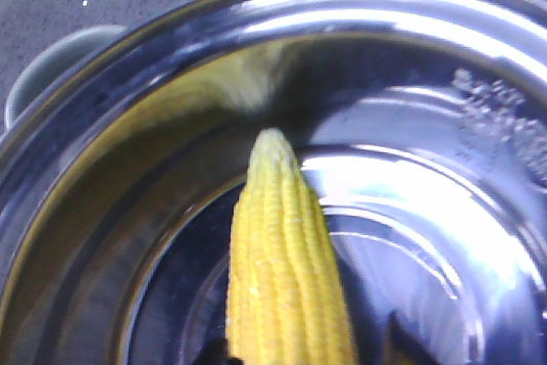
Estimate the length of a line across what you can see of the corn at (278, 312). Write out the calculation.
Physical size ≈ 2.7 cm
Edge pixels: (227, 317), (345, 307)
Apparent size = √((345 - 227)² + (317 - 307)²) = 118 px
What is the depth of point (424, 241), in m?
0.23
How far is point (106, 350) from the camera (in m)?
0.22
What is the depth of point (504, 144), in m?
0.20
